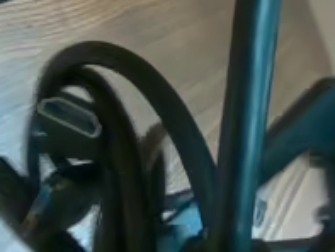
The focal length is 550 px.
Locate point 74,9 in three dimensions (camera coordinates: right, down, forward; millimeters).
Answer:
(-63, -80, 381)

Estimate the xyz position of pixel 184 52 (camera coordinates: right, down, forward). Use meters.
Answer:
(0.016, -0.065, 0.480)

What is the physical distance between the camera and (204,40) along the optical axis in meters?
0.511

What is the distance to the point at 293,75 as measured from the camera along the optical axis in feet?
2.175

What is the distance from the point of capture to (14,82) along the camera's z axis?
0.330 meters

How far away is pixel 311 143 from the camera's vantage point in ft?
0.541

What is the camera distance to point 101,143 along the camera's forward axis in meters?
0.111

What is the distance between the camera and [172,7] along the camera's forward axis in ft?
1.568

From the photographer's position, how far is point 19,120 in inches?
12.95

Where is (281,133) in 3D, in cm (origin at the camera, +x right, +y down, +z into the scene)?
(3.4, 0.2, 16.4)

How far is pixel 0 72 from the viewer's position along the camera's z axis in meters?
0.323

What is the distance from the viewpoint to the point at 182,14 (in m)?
0.489
